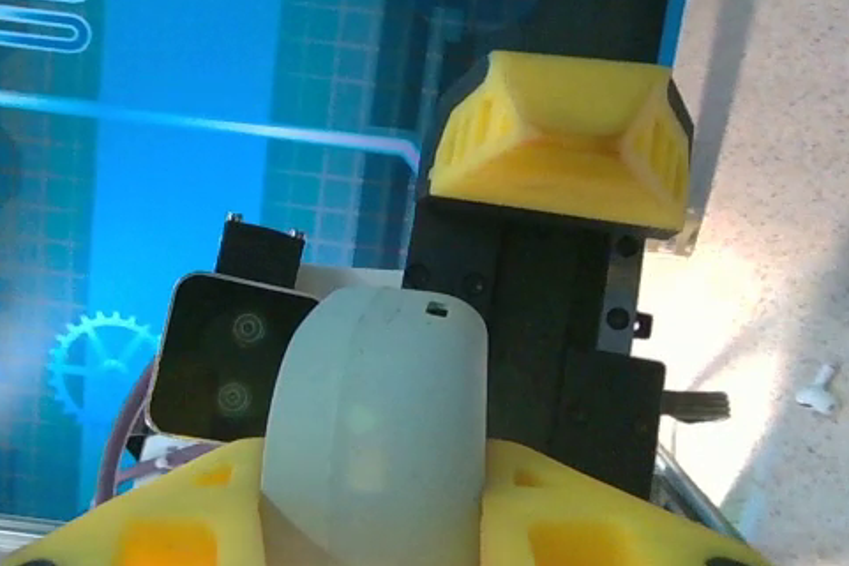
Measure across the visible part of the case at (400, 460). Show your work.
Actual size ≈ 2.6 cm
Edges: (263, 451), (485, 466)
Size in pixels = √((485 - 263)² + (466 - 451)²) = 223 px
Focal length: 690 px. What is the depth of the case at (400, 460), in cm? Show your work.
Depth = focal length · actual size / size in pixels = 690 · 2.6 / 223 = 8.0 cm
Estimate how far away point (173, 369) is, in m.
0.171
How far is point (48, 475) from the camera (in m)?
0.847
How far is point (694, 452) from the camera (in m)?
0.550
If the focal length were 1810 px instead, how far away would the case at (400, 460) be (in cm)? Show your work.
Depth = focal length · actual size / size in pixels = 1810 · 2.6 / 223 = 21.1 cm
